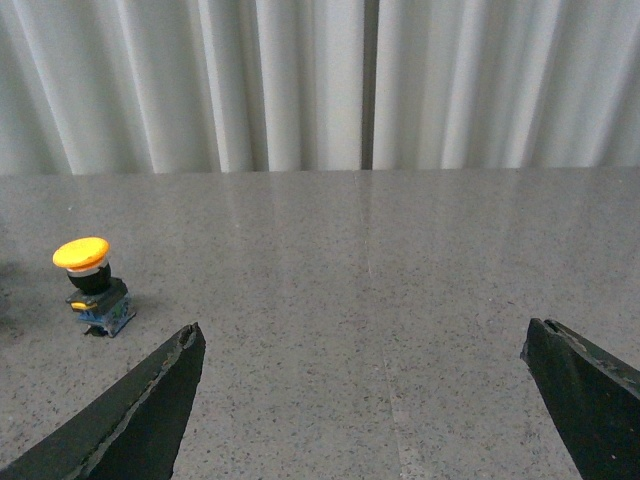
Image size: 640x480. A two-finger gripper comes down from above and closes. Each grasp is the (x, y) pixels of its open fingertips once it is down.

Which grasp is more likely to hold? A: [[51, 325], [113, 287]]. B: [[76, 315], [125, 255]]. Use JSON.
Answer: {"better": "B", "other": "finger_hits_object"}

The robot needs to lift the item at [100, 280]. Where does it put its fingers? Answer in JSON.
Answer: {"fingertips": [[50, 291], [130, 281]]}

